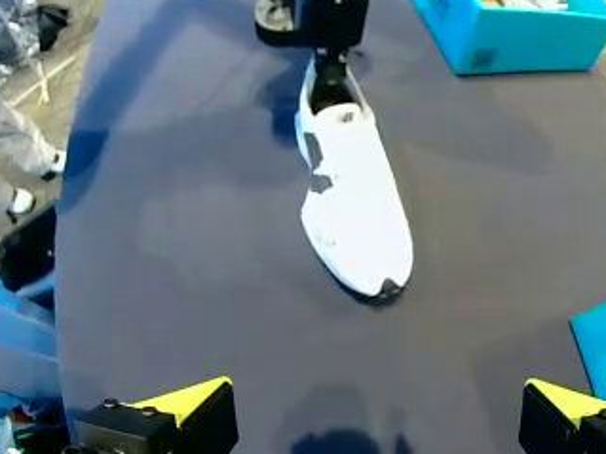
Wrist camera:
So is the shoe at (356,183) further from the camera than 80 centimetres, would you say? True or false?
false
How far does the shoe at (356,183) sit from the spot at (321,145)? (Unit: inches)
They're about 2.3 inches apart.
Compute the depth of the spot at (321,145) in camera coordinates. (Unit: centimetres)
Roughly 42.5 centimetres.
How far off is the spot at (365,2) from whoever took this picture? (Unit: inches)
It's 13.3 inches away.
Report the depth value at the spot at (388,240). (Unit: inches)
Maybe 15.6 inches.
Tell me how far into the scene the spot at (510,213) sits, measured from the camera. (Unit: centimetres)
I'd estimate 46.8 centimetres.
